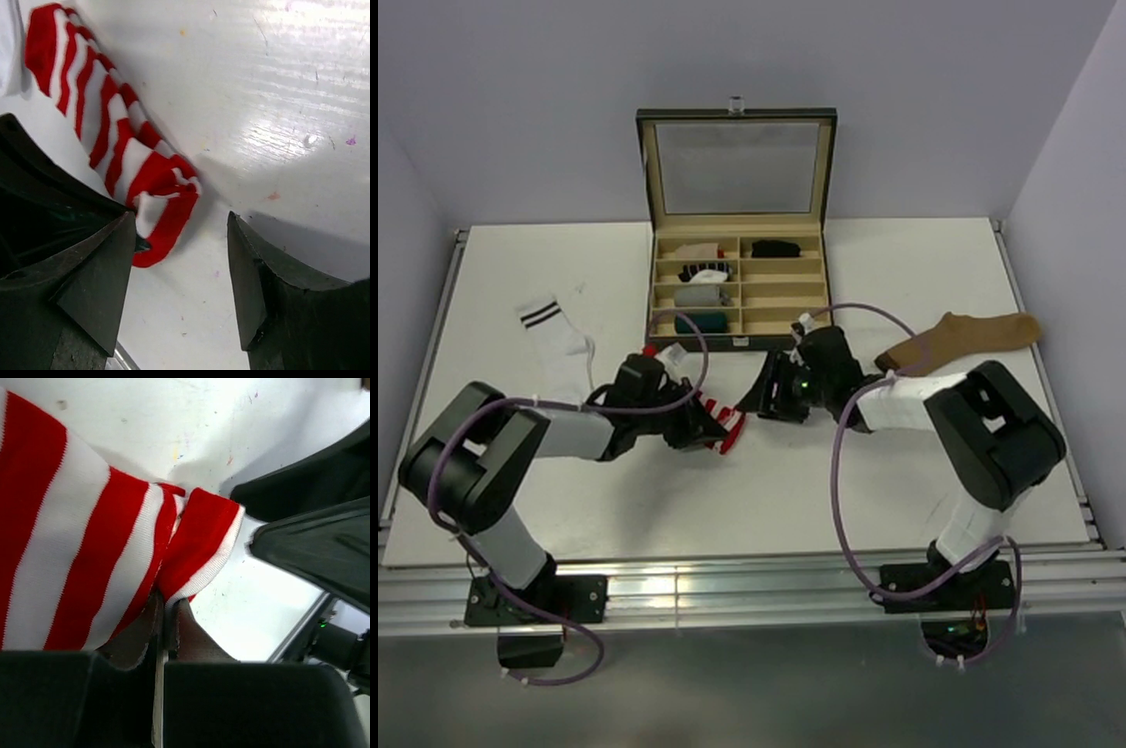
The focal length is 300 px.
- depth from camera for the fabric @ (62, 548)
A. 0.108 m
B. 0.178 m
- A
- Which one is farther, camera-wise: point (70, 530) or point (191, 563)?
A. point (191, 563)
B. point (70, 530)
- A
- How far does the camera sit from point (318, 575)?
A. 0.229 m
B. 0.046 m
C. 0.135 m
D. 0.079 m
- C
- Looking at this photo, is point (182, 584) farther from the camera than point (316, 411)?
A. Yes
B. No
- B
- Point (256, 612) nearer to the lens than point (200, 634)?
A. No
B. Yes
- A
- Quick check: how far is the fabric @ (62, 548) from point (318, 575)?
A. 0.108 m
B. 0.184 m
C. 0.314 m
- A
